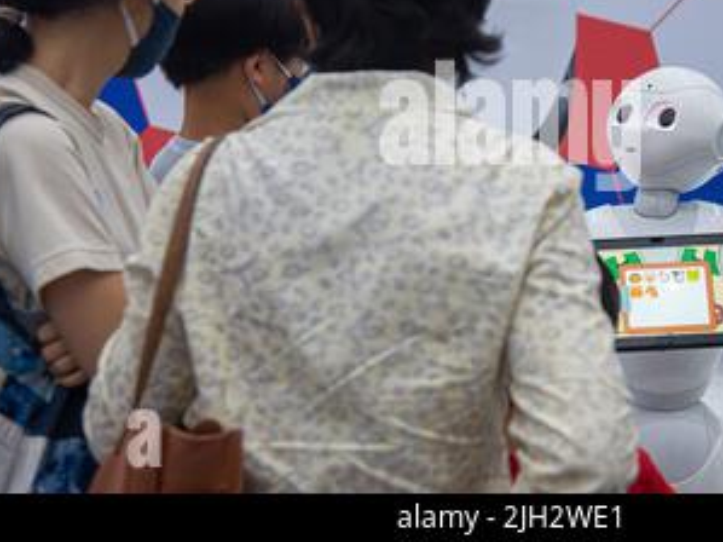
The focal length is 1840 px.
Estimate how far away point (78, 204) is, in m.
2.282
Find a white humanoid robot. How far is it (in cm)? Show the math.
Pixel: (671, 165)
Edge pixels: (680, 68), (704, 489)
Span in the image = √((704 - 680)² + (489 - 68)²) = 422 px
True span ≈ 83.4 cm
Depth = focal length × true span / span in the image = 1840 × 83.4 / 422 = 363.6 cm
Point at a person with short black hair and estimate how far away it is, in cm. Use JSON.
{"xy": [385, 248], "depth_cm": 207.7}
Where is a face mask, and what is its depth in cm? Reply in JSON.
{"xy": [151, 37], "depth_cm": 252.8}
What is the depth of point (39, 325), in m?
2.308
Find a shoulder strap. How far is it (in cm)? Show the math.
Pixel: (172, 267)
Edge pixels: (134, 407), (211, 141)
Span in the image = √((211 - 134)² + (407 - 141)²) = 277 px
True span ≈ 31.8 cm
Depth = focal length × true span / span in the image = 1840 × 31.8 / 277 = 211.2 cm
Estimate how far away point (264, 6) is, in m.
2.909
